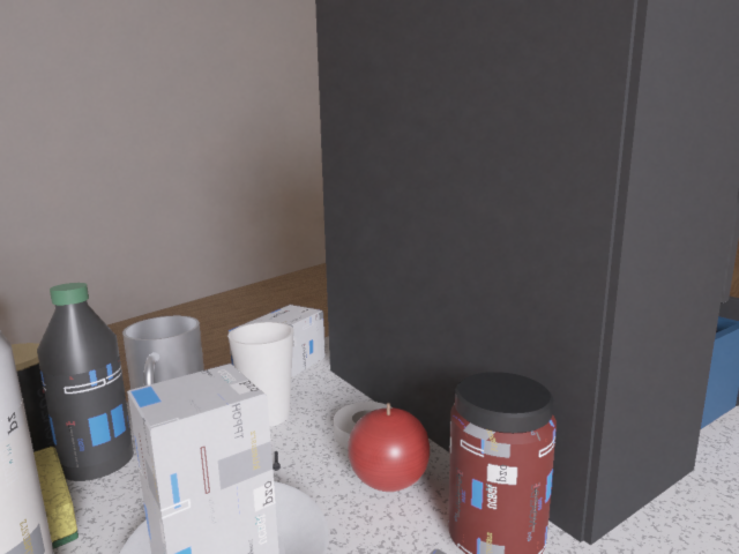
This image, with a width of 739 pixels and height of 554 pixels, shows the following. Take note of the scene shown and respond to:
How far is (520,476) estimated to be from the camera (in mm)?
347

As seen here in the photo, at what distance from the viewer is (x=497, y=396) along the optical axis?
0.365 m

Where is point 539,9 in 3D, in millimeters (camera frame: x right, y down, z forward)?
(118, -185, 355)

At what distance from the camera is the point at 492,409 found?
1.139ft

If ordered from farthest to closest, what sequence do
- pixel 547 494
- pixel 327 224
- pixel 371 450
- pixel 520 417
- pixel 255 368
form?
pixel 327 224, pixel 255 368, pixel 371 450, pixel 547 494, pixel 520 417

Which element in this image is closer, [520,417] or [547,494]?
[520,417]

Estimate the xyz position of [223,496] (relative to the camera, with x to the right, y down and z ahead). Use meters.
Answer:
(-0.060, 0.090, 0.210)

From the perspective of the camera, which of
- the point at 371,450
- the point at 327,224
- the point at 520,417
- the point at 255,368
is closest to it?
the point at 520,417

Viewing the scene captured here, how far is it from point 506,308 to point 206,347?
2.277 m

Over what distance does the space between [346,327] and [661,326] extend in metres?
0.364

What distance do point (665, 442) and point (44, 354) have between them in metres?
0.544

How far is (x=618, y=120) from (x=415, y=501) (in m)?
0.340

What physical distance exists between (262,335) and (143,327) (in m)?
0.146

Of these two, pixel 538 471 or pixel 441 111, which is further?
pixel 441 111

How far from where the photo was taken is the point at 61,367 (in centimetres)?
45.3

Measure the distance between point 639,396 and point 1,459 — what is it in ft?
1.409

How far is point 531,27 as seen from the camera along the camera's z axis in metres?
0.362

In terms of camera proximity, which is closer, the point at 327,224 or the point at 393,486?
the point at 393,486

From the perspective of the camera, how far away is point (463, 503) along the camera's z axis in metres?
0.371

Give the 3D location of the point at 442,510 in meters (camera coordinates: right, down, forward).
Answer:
(0.062, 0.198, 0.434)

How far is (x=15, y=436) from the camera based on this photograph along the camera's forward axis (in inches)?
12.07

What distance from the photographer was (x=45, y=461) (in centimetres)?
45.7

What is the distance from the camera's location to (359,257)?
600mm
